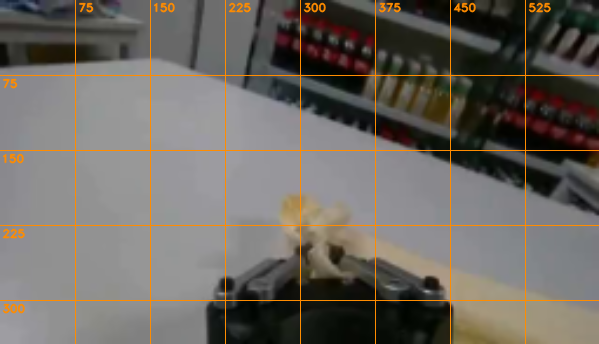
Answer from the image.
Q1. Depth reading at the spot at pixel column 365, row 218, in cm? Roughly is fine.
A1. 34

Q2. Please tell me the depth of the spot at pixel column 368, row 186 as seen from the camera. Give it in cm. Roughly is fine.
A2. 41

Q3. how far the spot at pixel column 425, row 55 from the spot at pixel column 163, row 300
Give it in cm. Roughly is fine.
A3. 161

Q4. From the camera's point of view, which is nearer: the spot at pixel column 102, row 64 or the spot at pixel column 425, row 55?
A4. spot at pixel column 102, row 64

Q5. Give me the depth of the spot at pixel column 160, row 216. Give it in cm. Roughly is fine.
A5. 25

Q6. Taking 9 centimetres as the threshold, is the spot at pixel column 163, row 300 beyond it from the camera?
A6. Yes

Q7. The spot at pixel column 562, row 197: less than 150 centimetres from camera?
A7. Yes

